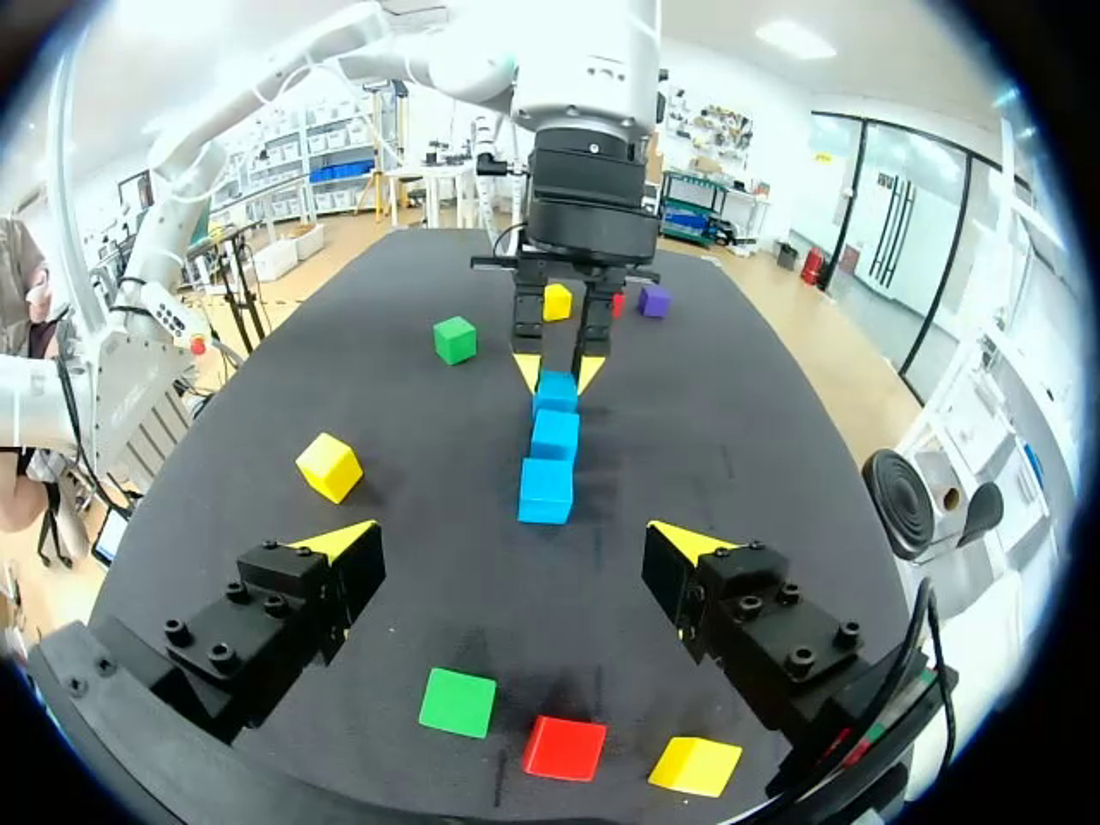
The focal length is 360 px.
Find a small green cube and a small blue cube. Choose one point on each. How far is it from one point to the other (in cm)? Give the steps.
Small green cube: at (456, 336), depth ~ 32.0 cm
Small blue cube: at (543, 480), depth ~ 21.1 cm
Difference across the image ~ 12.7 cm
Depth difference = 32.0 - 21.1 = 10.9 cm
Total distance = sqrt(difference across the image**2 + depth difference**2) = sqrt(12.7**2 + 10.9**2) = 16.7 cm
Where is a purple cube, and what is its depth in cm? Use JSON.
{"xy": [655, 301], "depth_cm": 42.0}
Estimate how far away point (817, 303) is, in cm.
274.5
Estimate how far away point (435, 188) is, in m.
2.58
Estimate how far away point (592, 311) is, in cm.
25.5
